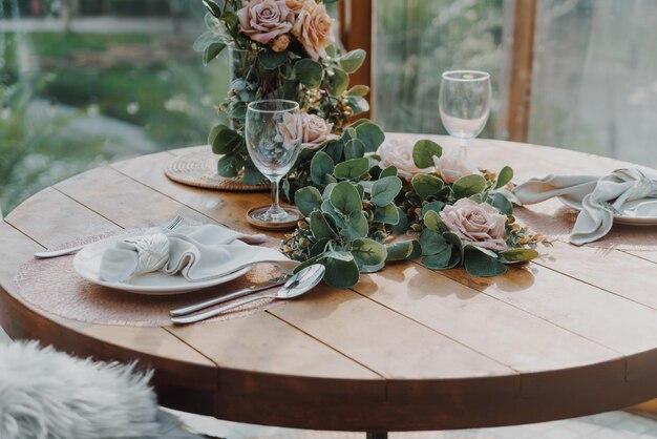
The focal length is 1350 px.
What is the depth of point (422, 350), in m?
1.550
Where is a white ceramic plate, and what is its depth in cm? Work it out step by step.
Location: (143, 280)
Edge pixels: (73, 262), (246, 272)
Apparent span = sqrt((246 - 73)^2 + (272 - 262)^2) = 173 px
Real span: about 21.6 cm
Depth = focal length * real span / apparent span = 1350 * 21.6 / 173 = 168.6 cm
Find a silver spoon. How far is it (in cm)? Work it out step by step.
Location: (283, 293)
Edge pixels: (175, 323), (323, 274)
Apparent span = sqrt((323 - 175)^2 + (323 - 274)^2) = 156 px
Real span: about 19.6 cm
Depth = focal length * real span / apparent span = 1350 * 19.6 / 156 = 169.6 cm
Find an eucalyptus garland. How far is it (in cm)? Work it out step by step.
Location: (399, 216)
Edge pixels: (296, 204), (542, 237)
Apparent span = sqrt((542 - 296)^2 + (237 - 204)^2) = 248 px
Real span: about 33.3 cm
Depth = focal length * real span / apparent span = 1350 * 33.3 / 248 = 181.3 cm
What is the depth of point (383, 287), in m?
1.716
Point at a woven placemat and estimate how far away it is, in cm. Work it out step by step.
Location: (121, 305)
Edge pixels: (16, 288), (280, 302)
Apparent span = sqrt((280 - 16)^2 + (302 - 288)^2) = 264 px
Real span: about 33.0 cm
Depth = focal length * real span / apparent span = 1350 * 33.0 / 264 = 168.8 cm
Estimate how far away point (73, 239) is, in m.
1.867
